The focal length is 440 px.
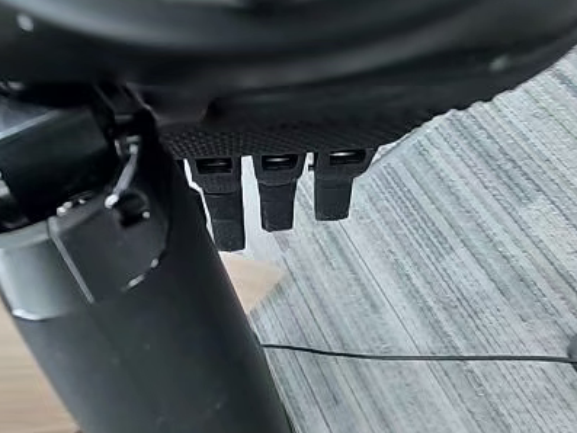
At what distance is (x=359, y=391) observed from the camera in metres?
0.668

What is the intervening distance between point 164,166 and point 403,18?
0.037 metres

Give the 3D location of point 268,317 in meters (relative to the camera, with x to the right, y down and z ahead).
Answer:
(-0.037, 0.182, 0.786)

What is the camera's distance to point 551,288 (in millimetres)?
591

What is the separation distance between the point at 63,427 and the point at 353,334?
1.585 feet

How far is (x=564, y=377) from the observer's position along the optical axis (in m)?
0.557

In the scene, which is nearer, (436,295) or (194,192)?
(194,192)

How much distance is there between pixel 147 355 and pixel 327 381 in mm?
681

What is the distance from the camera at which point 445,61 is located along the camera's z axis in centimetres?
6.0

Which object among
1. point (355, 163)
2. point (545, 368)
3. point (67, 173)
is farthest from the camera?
point (545, 368)

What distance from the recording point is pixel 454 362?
617 millimetres

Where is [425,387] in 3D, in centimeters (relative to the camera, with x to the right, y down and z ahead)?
(18.5, 23.6, 62.5)

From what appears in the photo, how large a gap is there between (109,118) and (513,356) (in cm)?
63.5

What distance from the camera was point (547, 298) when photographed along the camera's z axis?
0.589 metres

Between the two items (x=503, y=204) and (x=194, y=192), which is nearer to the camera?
(x=194, y=192)

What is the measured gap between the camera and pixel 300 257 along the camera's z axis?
30.81 inches

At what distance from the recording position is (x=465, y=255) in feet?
2.128

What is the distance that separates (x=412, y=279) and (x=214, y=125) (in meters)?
0.642

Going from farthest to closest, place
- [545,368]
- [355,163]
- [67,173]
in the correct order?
[545,368]
[355,163]
[67,173]

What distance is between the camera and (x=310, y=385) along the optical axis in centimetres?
71.0

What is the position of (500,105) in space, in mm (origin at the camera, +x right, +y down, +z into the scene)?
(284, -149, 681)

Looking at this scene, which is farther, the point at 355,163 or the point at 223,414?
the point at 355,163
